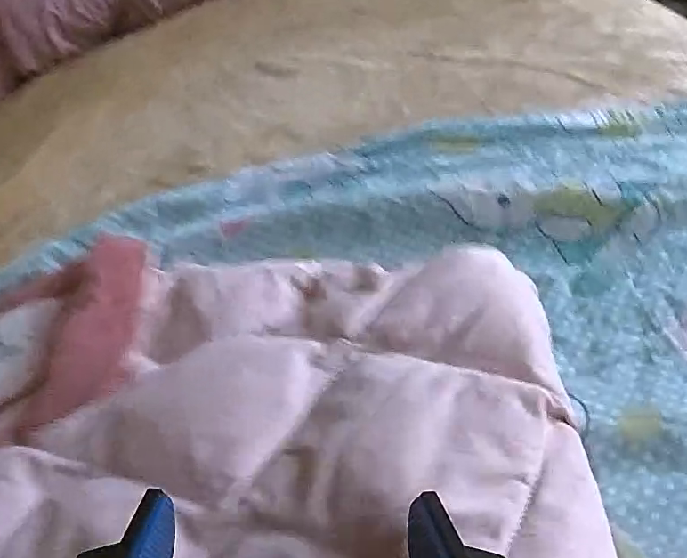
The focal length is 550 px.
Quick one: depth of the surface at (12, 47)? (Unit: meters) 0.912 meters.
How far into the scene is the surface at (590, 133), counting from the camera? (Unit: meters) 0.344 meters.
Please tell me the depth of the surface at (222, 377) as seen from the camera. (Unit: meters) 0.181 meters.
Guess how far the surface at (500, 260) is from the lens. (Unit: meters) 0.213 meters.
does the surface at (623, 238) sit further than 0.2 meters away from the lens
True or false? True.
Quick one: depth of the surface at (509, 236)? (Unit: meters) 0.283 meters.
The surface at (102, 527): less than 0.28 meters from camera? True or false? True.
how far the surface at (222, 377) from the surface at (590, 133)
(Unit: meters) 0.301 meters.
